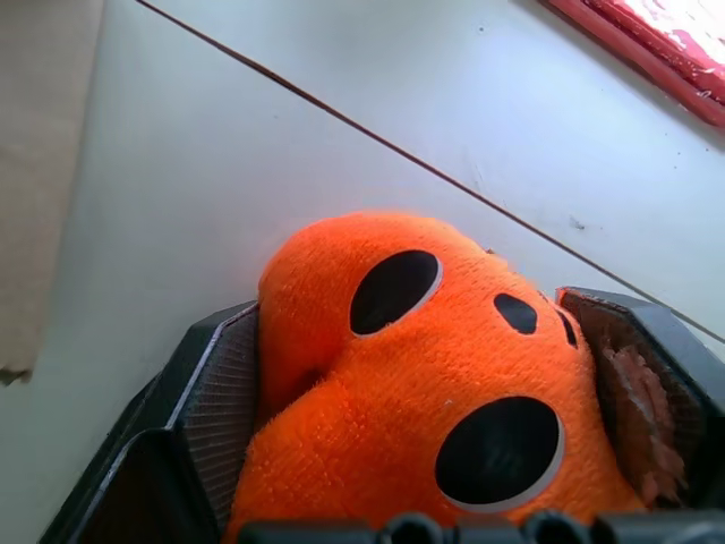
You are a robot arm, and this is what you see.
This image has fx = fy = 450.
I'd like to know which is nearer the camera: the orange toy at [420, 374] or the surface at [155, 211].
the orange toy at [420, 374]
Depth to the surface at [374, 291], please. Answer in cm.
8.4 cm
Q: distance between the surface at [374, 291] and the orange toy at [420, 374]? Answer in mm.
19 mm
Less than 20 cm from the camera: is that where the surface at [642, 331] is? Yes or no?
yes
